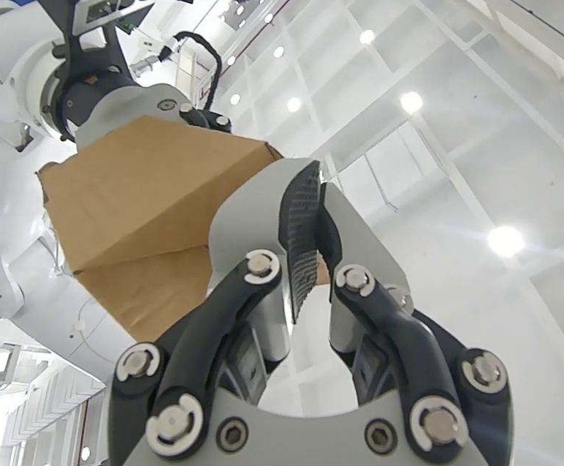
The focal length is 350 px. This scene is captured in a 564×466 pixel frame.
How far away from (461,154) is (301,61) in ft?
12.752

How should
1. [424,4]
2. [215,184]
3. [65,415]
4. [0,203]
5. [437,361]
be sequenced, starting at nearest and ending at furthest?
[437,361] < [215,184] < [0,203] < [424,4] < [65,415]

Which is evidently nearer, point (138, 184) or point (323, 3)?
point (138, 184)

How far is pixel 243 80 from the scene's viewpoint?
310.87 inches

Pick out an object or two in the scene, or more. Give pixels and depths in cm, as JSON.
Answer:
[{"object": "carton", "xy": [143, 191], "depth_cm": 14.4}]

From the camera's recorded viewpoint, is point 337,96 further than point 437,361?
Yes

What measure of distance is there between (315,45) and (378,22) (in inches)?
53.27

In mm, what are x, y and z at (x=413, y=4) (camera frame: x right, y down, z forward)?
(2214, -3839, 5297)

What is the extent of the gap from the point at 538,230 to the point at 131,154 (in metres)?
4.600

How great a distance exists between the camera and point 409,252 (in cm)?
469.1

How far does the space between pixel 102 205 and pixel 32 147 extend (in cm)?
22.2

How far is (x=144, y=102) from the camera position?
0.217m

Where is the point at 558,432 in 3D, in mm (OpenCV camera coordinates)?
(2462, 1800, 3013)

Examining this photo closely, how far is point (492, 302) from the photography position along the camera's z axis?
382.0 centimetres

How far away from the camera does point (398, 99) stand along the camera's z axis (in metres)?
5.279

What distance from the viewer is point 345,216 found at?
116mm

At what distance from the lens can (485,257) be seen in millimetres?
4025

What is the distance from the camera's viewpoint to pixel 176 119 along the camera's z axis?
0.701ft
